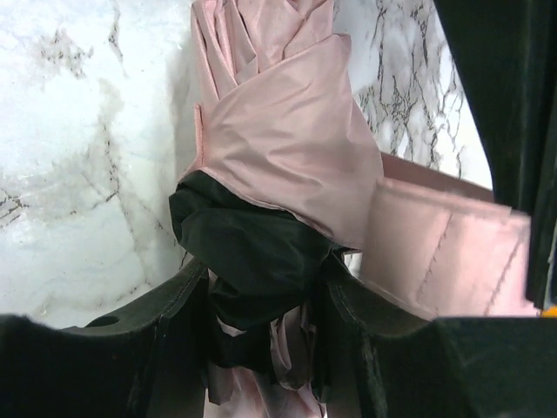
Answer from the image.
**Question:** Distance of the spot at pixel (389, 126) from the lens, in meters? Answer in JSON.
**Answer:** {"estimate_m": 0.177}

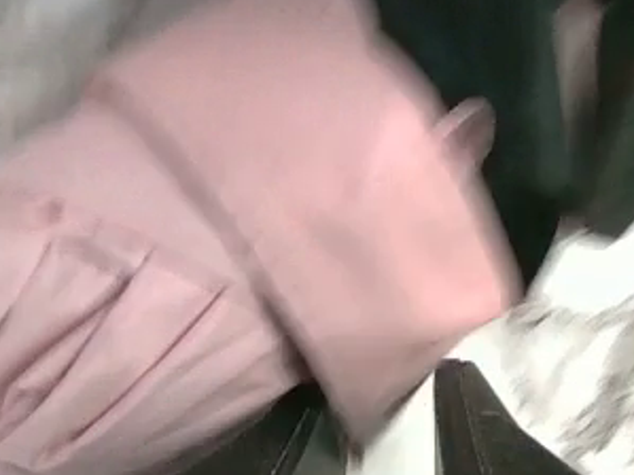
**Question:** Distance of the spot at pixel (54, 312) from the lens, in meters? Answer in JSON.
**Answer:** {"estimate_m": 0.096}

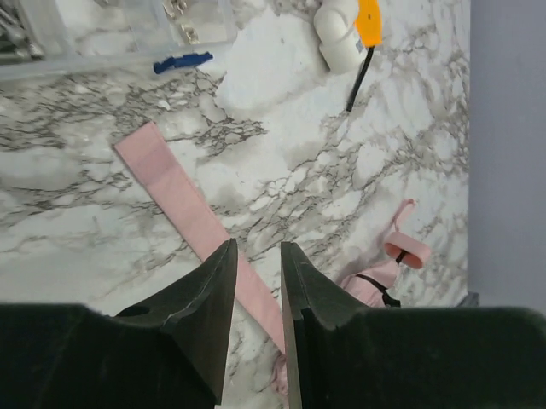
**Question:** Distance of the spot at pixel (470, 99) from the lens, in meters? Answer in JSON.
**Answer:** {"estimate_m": 0.667}

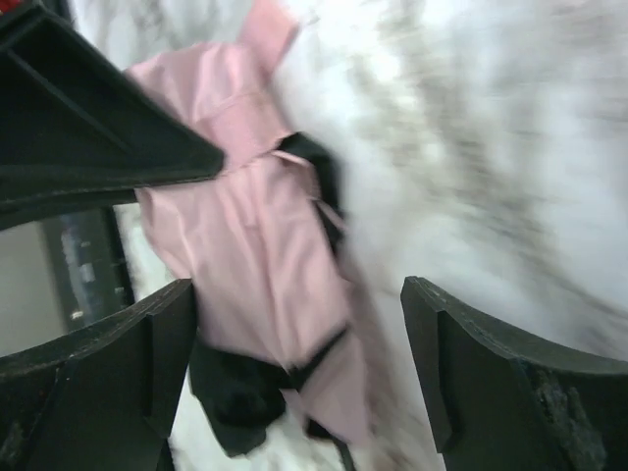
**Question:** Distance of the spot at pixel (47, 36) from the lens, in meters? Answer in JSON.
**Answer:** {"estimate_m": 0.134}

